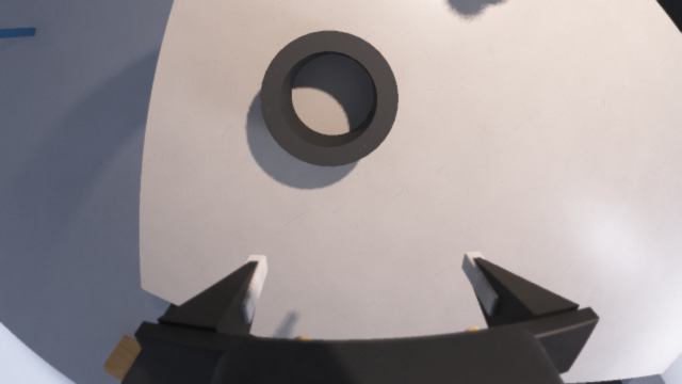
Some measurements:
Tool tip moves 30 cm along its heading. Still short of the roll of tape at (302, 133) afterwards? Return a boolean.
false
I'm trying to aim at the roll of tape — tell me the sideways and up/down shift. Measure in cm. Reply in plain English.
Translate 4 cm to the left and 2 cm up.
How much more forward travel do the fingers need to be level with the surface at (339, 1) in cm? Reply in plain English.
About 19 cm, forward only.
What left-right shift would put the TCP in line with the surface at (339, 1) in cm? Reply in plain English.
Should be 1 cm to the left.
distance camera the surface at (360, 268)
Measure in cm. Reply in plain English.
35 cm.
